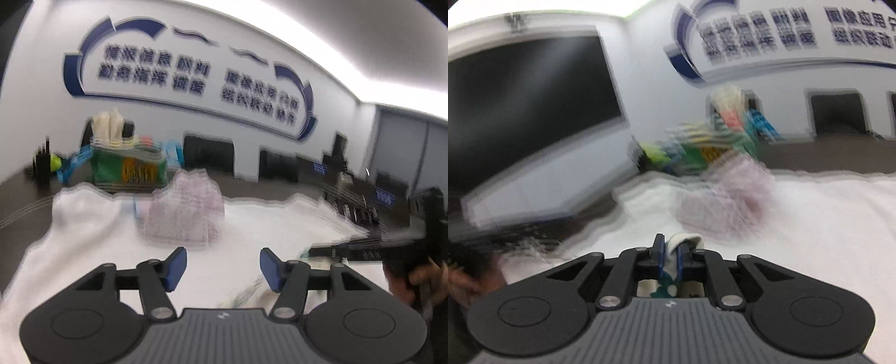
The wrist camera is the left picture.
Depth-wise, how much farther is the folded pale pink garment @ column 183, row 210 than the patterned garment @ column 246, row 294? Use cm.

10.1 cm

quick check: the white cloth-covered table @ column 84, row 238 or pixel column 172, row 216 closer to cam?

The white cloth-covered table @ column 84, row 238

Estimate the camera's range to pixel column 200, row 159. Use cm.

167.2 cm

Who's closer to the camera, pixel column 295, row 55 or pixel column 105, row 165?

Pixel column 105, row 165

Of pixel column 360, row 172 and pixel column 289, row 136, which lies nearer to the camera?

Pixel column 289, row 136

camera to pixel column 252, row 170 distance pls
Use cm.

301.8 cm

